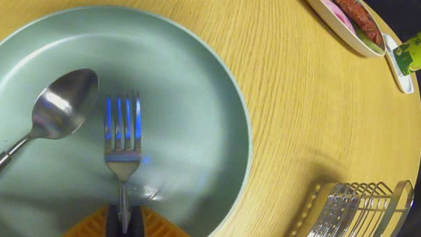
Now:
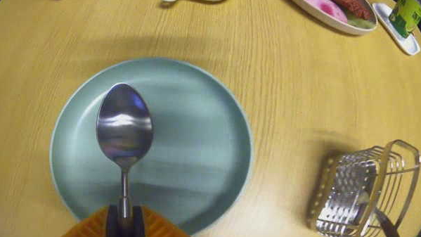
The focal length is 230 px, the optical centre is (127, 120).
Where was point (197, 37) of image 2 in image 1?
[191, 4]
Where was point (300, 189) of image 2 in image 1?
[281, 216]
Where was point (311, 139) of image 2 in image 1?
[304, 158]
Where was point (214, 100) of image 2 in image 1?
[207, 81]
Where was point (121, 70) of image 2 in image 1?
[80, 17]
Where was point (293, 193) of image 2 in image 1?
[272, 219]
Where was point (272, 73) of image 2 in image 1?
[274, 68]
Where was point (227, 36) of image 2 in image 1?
[228, 12]
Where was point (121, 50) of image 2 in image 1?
[88, 0]
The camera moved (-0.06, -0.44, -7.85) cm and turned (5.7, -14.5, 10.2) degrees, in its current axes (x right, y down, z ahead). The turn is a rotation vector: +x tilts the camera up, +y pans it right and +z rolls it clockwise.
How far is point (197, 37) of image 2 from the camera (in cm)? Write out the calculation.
In image 1: (191, 4)
Lens distortion: too large to triangulate
Depth ≈ 26.2 cm
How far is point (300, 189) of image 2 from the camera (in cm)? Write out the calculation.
In image 1: (281, 216)
Lens distortion: too large to triangulate
Depth ≈ 17.6 cm
